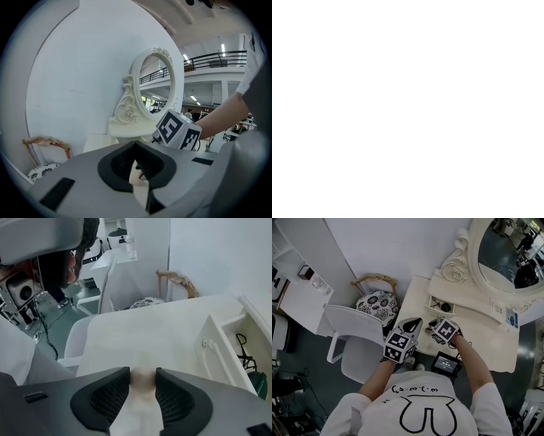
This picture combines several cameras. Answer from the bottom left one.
camera depth of the spot at pixel 152,341 (millimetres): 181
camera depth of the open drawer seen at 219,347 (millimetres): 87
camera depth of the spot at pixel 148,253 (millimetres): 576
camera depth of the spot at pixel 136,303 (millimetres): 778
camera depth of the spot at pixel 142,277 (millimetres): 716
